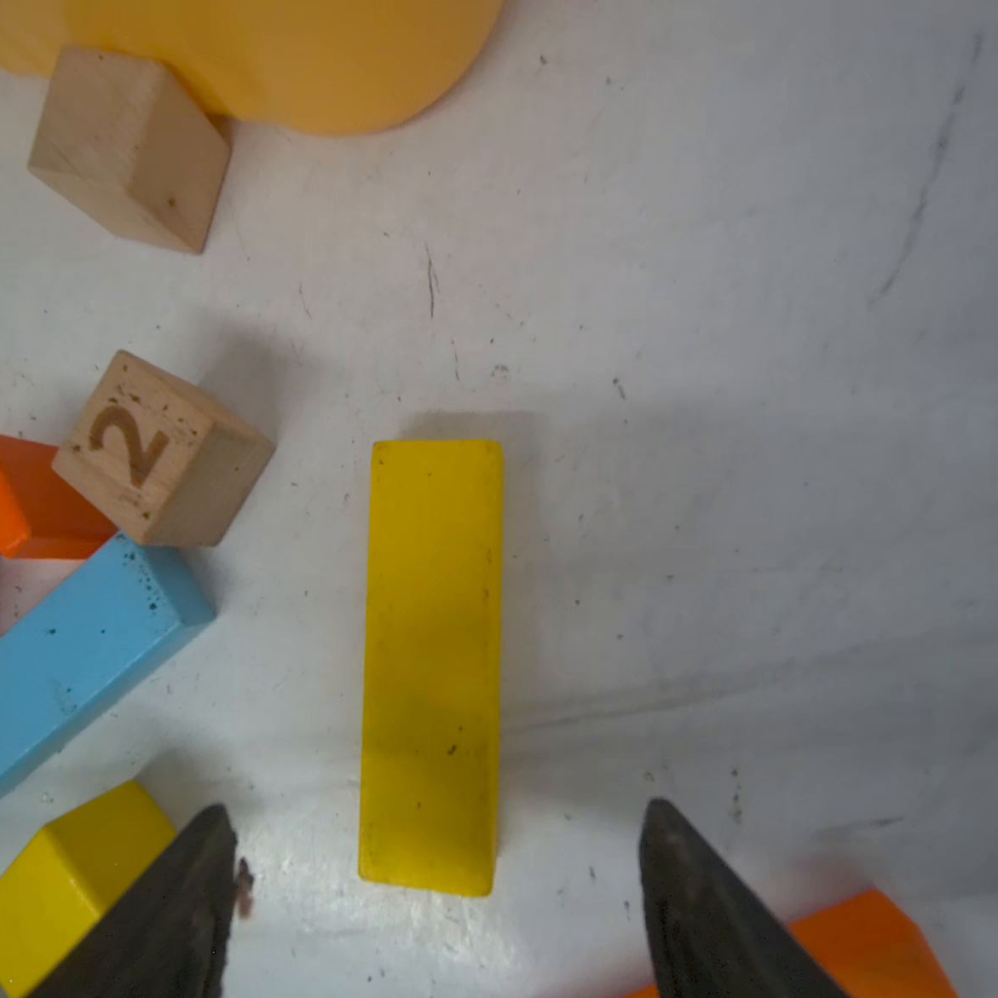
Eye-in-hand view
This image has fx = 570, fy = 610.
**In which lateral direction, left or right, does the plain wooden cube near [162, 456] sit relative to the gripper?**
left

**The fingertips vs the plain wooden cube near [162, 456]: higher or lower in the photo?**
lower

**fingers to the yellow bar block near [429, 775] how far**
2.8 centimetres

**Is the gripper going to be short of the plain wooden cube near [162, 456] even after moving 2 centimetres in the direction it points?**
yes

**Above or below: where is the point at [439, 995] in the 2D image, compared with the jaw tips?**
below

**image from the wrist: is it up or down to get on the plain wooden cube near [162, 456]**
up

